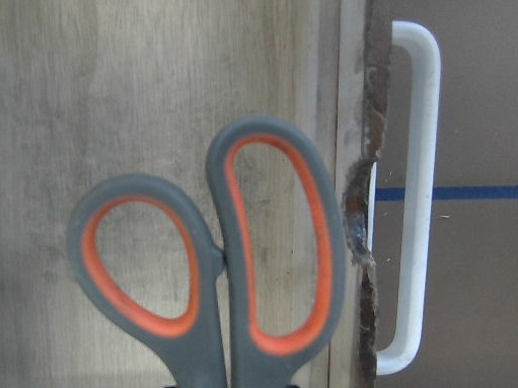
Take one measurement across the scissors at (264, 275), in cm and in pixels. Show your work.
Real size ≈ 6.7 cm
Endpoints: (152, 350), (340, 225)
Size in pixels = √((340 - 152)² + (350 - 225)²) = 226 px
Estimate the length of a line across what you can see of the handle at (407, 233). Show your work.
Real size ≈ 16.1 cm
Endpoints: (401, 369), (417, 25)
Size in pixels = √((417 - 401)² + (369 - 25)²) = 344 px
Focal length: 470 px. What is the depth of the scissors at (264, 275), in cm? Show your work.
Depth = focal length × real size / size in pixels = 470 × 6.7 / 226 = 13.9 cm
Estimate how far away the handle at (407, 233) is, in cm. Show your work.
Depth = focal length × real size / size in pixels = 470 × 16.1 / 344 = 22.0 cm
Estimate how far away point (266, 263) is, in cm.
26.0
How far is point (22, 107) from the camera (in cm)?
24.1
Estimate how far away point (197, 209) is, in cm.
13.5
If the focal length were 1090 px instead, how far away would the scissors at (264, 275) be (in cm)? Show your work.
Depth = focal length × real size / size in pixels = 1090 × 6.7 / 226 = 32.3 cm
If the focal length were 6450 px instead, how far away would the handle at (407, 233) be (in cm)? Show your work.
Depth = focal length × real size / size in pixels = 6450 × 16.1 / 344 = 301.9 cm
